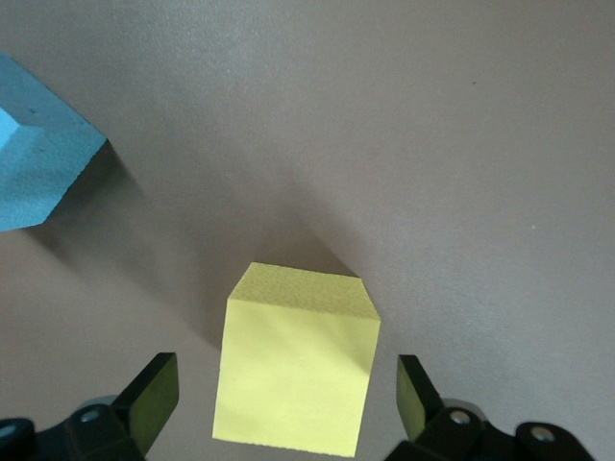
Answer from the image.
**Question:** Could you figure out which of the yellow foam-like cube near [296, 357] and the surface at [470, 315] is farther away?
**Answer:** The surface at [470, 315].

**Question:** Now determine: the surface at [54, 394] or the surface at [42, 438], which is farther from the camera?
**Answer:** The surface at [54, 394].

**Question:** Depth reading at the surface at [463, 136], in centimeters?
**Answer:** 19.3 cm.

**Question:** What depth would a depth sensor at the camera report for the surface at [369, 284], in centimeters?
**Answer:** 20.5 cm.

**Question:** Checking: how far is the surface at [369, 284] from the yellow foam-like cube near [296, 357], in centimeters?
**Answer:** 7.2 cm.

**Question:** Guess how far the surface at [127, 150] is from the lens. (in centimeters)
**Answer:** 19.2 cm.

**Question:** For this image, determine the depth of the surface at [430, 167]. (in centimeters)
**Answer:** 19.5 cm.

